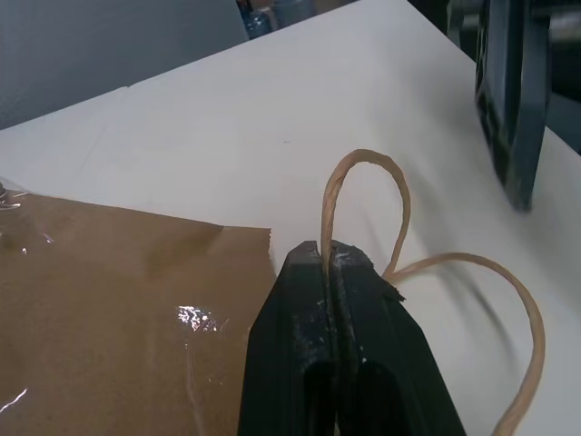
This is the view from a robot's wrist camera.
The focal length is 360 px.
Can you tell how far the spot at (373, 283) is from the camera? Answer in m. about 0.072 meters
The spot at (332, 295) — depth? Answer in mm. about 72 millimeters
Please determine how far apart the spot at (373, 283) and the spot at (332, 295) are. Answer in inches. about 0.3 inches
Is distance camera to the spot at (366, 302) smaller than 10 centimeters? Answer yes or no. yes
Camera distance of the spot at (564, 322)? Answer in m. about 0.129 meters
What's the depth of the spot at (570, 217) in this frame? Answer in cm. about 15.7 centimeters
